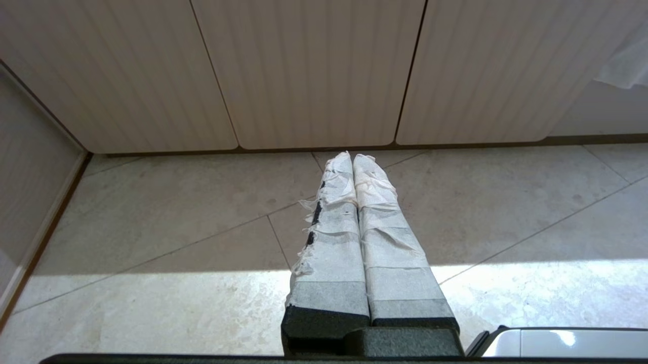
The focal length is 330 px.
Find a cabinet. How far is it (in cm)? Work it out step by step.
Location: (314, 70)
Edges: (216, 74), (407, 74)
Size in pixels = 407 - 216 = 191 px
Physical size ~ 41.8 cm
Depth = focal length * physical size / size in pixels = 330 * 41.8 / 191 = 72.2 cm
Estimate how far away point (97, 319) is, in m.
0.715
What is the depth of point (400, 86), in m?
0.757
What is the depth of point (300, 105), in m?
0.794
